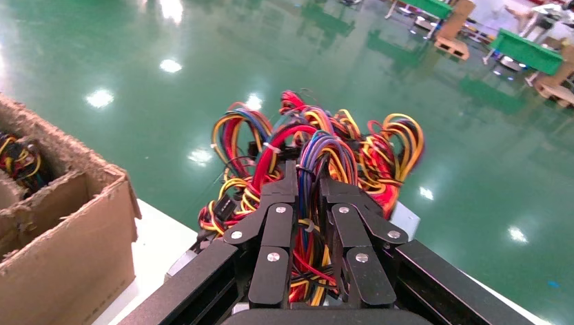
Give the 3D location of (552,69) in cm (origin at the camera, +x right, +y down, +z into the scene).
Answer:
(419.2, -146.1, 471.2)

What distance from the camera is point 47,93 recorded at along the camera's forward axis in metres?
1.80

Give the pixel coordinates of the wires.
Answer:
(318, 147)

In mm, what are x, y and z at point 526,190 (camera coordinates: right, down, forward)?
(2056, 240, 2551)

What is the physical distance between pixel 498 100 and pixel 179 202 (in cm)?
422.6

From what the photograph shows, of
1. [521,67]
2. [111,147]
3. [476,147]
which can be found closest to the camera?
[111,147]

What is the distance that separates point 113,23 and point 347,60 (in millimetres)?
2464

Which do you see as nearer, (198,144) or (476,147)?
(198,144)

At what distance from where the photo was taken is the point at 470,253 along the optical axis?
185.7 cm

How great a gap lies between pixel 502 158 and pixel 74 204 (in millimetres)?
3403

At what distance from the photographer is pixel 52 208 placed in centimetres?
38.2

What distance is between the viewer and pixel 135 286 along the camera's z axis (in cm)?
55.1

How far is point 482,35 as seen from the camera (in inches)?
241.54

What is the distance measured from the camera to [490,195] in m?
2.37

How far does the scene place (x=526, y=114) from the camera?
3.80 meters

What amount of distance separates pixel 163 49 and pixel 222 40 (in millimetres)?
671

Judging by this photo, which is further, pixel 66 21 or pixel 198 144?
pixel 66 21

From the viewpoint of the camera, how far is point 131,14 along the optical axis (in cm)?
284.2
